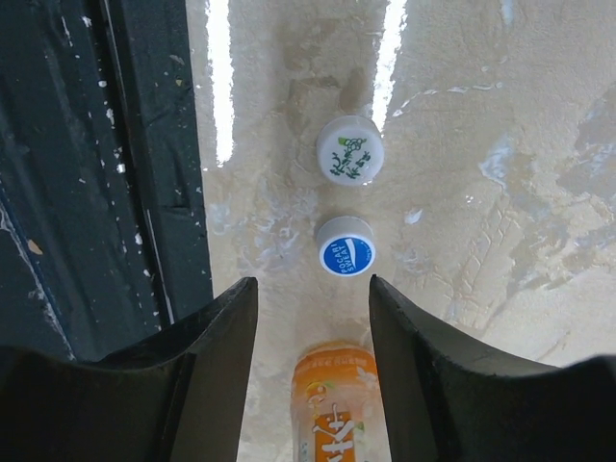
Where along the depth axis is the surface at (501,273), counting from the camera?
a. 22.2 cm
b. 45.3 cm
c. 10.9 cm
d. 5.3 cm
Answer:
a
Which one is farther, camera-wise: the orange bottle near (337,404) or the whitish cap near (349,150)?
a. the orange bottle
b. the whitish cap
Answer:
a
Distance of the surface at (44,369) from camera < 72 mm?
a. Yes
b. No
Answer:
a
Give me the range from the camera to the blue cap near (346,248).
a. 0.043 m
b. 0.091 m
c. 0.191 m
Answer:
c
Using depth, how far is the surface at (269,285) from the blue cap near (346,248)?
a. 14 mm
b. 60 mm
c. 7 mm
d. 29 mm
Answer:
b
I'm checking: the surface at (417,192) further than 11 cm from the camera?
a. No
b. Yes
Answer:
b
